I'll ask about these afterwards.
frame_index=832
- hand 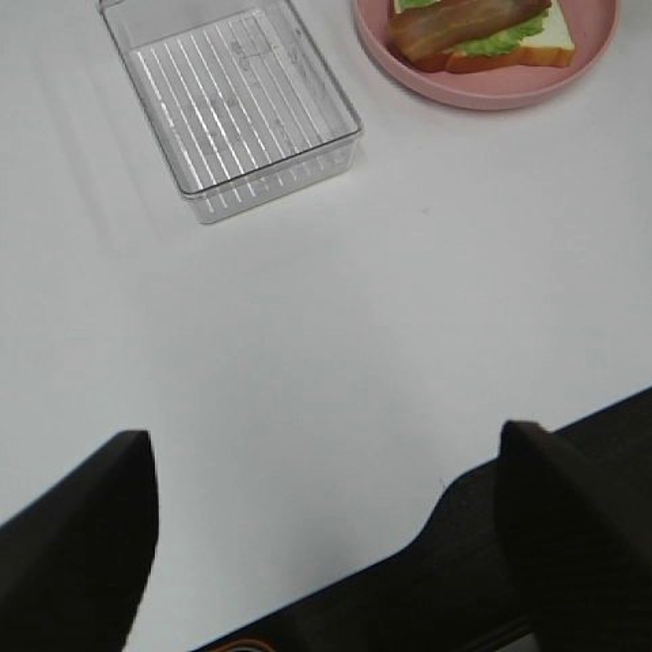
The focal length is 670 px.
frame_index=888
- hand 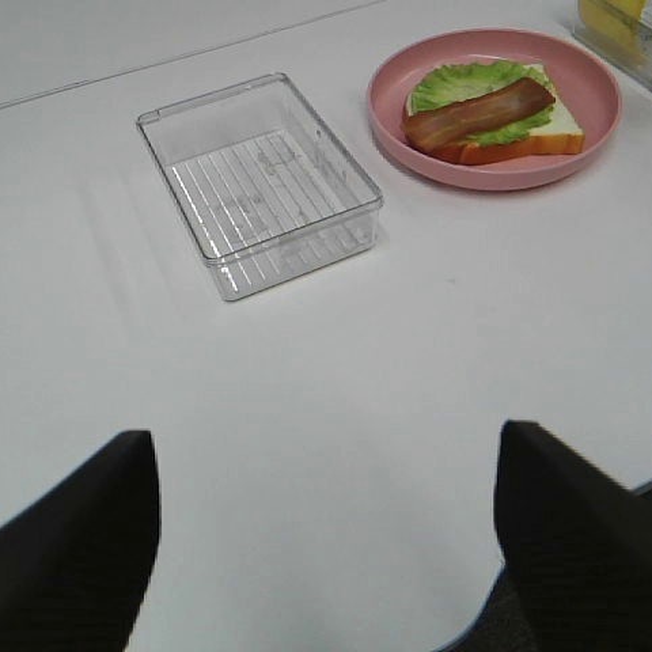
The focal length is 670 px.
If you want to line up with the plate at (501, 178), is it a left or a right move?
right
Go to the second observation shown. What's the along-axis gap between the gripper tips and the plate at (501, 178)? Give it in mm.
406
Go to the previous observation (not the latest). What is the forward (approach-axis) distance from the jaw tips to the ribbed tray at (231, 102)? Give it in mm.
439
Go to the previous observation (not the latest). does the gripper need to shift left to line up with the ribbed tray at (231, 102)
Yes
